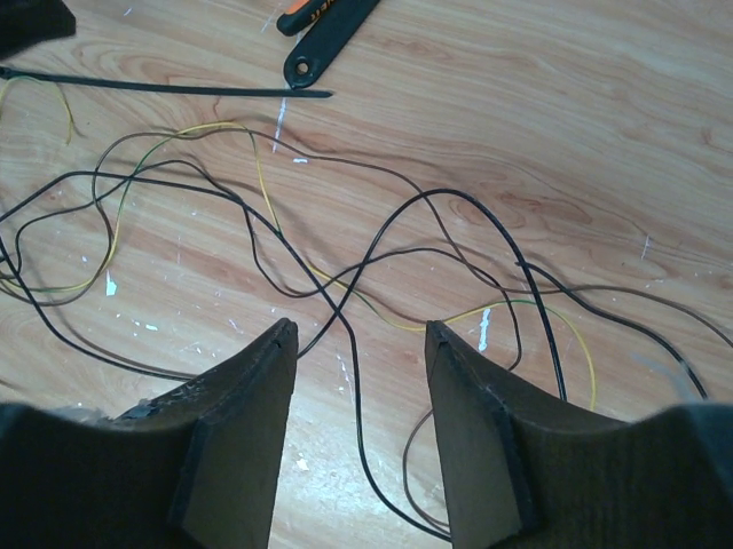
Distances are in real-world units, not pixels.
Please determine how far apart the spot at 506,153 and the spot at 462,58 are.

6.5 cm

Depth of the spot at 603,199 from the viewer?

25.9 cm

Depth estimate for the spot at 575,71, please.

26.1 cm

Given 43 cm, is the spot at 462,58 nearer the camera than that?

yep

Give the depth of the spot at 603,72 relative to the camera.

25.9 cm

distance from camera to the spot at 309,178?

28.6 cm

